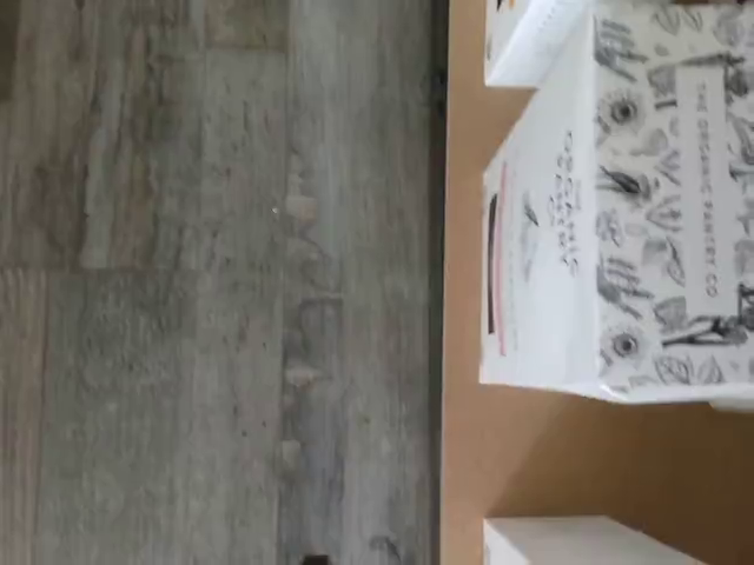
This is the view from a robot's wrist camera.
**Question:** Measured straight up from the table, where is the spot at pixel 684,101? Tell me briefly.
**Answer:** It's 7.2 in up.

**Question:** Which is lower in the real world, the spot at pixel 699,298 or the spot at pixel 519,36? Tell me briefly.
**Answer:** The spot at pixel 519,36 is lower.

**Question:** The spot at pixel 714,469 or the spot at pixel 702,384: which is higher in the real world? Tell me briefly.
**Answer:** It's the spot at pixel 702,384.

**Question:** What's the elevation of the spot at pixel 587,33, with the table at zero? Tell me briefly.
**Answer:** Its height is 7.0 in.

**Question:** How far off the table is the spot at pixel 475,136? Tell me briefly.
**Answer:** Its height is 0.0 in.

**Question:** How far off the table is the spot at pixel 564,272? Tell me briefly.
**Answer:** It's 6.1 in up.

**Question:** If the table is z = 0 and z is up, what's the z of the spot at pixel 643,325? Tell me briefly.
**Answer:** Its height is 7.3 in.

